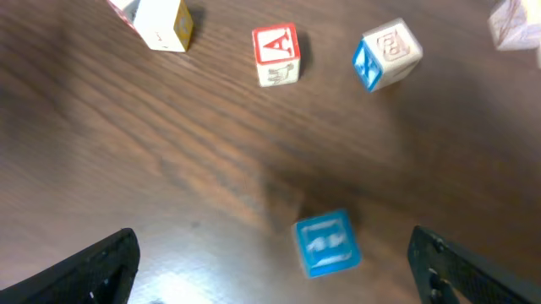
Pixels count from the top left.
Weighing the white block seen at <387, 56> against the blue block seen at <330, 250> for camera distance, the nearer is the blue block.
